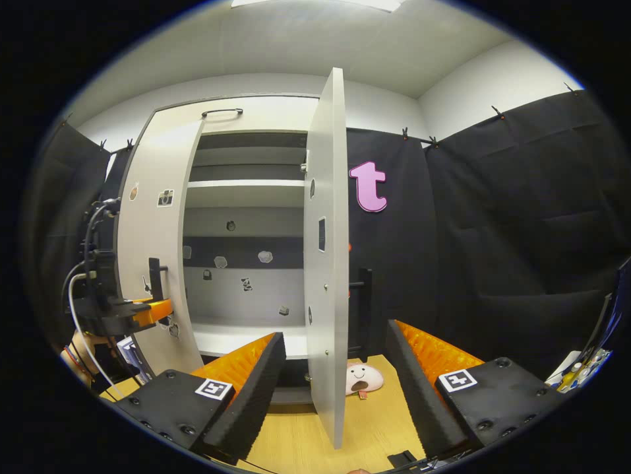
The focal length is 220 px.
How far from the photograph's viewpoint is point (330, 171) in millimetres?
206

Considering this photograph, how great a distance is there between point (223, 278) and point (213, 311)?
14.5 centimetres

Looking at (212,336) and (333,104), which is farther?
(212,336)

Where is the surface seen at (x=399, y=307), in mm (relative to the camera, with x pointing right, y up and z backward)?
(368, -354, -835)

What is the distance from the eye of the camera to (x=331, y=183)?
201 mm

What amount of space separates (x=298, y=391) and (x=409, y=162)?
45.72 inches

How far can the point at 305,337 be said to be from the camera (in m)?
0.539

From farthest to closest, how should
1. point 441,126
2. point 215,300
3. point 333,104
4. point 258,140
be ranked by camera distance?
1. point 441,126
2. point 215,300
3. point 258,140
4. point 333,104

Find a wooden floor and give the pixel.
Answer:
[303,432]

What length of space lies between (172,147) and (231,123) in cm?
16.0

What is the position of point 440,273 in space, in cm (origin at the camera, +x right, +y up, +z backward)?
(62.4, -20.7, -91.3)

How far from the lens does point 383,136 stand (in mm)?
906

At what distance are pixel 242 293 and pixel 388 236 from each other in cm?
62.8

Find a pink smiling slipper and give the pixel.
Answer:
(362, 379)

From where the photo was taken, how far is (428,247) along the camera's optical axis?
2.931ft

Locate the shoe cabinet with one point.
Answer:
(250, 164)

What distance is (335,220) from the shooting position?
19.1cm

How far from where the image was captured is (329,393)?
0.209m

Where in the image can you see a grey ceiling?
(316, 45)

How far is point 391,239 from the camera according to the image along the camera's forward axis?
849 millimetres

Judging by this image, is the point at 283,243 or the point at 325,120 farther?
the point at 283,243
